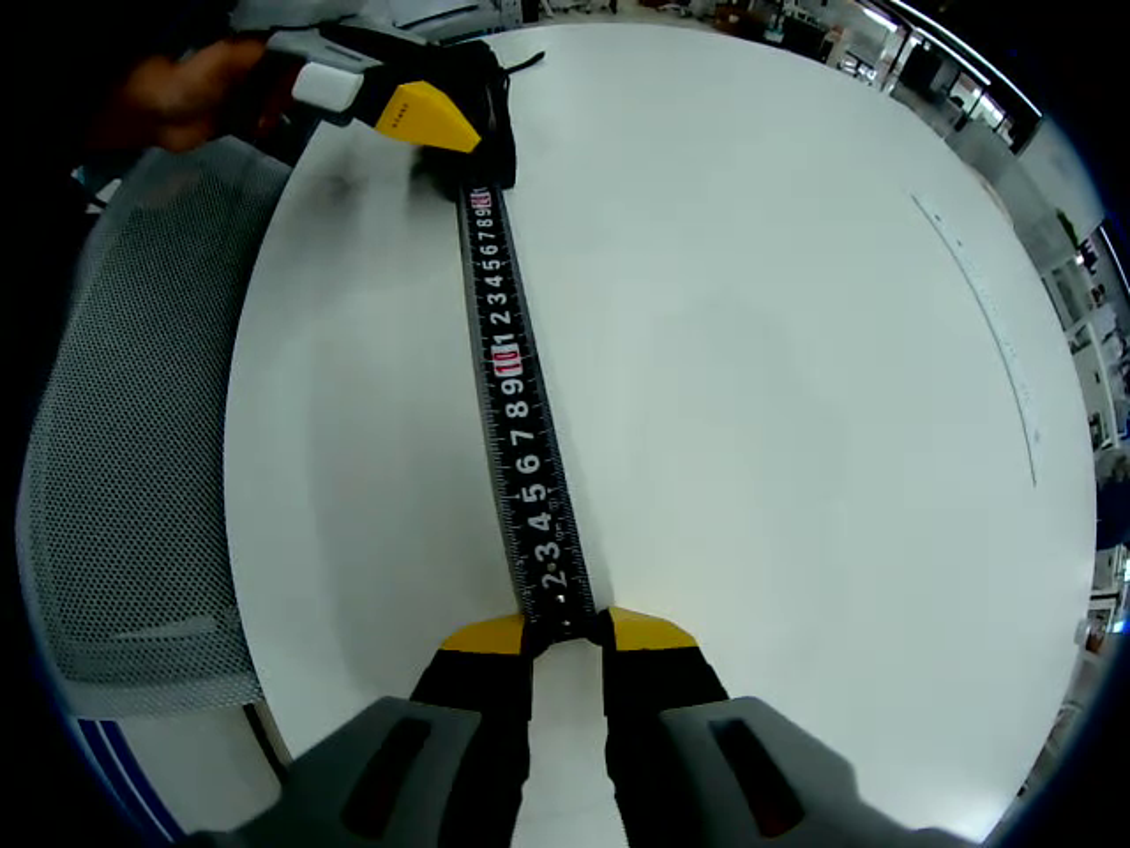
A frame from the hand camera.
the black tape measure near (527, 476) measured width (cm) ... 2.3
